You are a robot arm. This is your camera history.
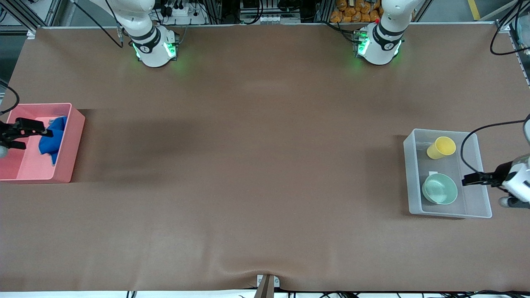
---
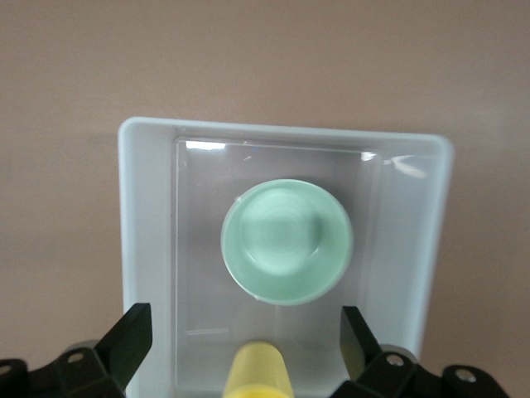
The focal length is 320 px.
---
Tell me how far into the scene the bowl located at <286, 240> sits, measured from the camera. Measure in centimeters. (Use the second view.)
Approx. 34.8 centimetres
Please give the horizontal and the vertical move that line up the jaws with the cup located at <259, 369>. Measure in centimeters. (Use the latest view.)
0.2 centimetres to the right, 11.4 centimetres down
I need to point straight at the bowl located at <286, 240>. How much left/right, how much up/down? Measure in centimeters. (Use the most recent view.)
3.0 centimetres to the right, 0.5 centimetres up
